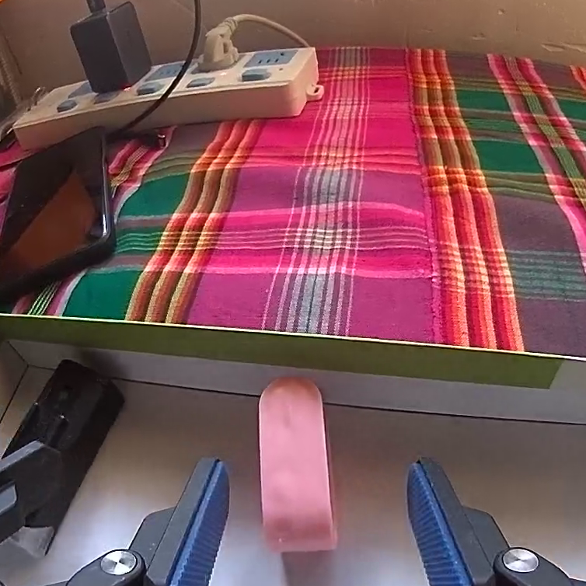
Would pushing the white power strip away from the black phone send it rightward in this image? yes
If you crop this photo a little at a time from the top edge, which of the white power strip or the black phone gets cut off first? the white power strip
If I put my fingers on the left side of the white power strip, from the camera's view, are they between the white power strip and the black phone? yes
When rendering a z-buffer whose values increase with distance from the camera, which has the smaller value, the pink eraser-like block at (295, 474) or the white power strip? the pink eraser-like block
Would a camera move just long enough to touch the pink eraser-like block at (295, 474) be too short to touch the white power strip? yes
